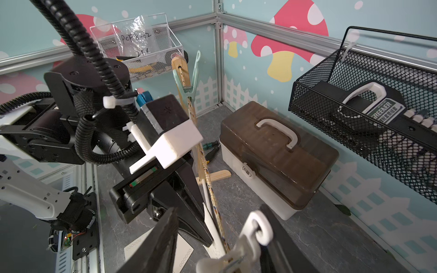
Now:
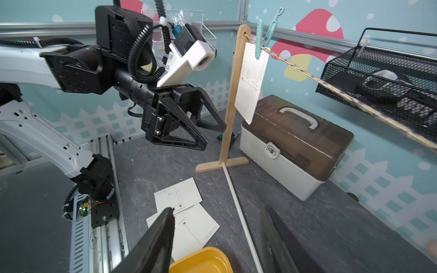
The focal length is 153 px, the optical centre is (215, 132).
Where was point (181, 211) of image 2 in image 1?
hidden
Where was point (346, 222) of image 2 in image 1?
[331, 243]
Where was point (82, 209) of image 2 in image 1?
[67, 238]
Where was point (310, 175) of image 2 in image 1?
[286, 202]
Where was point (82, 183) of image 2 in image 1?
[55, 225]
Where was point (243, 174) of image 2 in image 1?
[224, 190]
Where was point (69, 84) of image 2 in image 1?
moved
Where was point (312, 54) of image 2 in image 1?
[295, 52]
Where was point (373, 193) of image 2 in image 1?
[365, 208]
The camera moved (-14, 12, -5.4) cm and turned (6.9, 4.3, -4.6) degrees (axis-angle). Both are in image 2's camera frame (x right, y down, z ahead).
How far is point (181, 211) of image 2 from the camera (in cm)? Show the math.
In image 1: hidden, so can't triangulate
Depth by eye ≈ 49.0 cm
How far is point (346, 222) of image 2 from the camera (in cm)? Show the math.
In image 1: (331, 243)
Lens distortion: small, but non-square pixels can throw off triangulation
Depth by eye ≈ 49.7 cm
